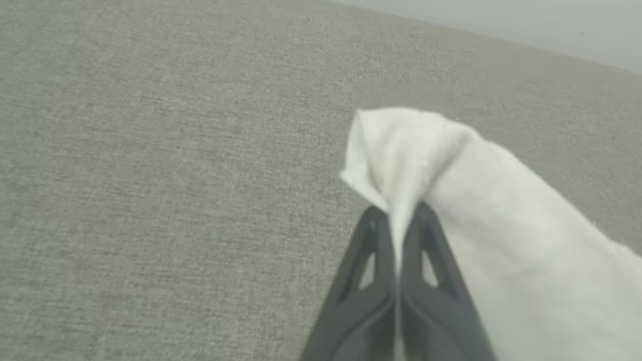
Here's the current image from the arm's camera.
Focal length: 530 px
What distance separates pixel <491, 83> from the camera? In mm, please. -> 340
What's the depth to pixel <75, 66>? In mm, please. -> 275
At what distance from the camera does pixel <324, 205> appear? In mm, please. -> 226
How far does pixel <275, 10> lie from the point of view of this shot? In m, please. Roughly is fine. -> 0.37
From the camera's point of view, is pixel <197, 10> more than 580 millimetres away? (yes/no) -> no
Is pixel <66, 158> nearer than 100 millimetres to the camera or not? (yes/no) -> no
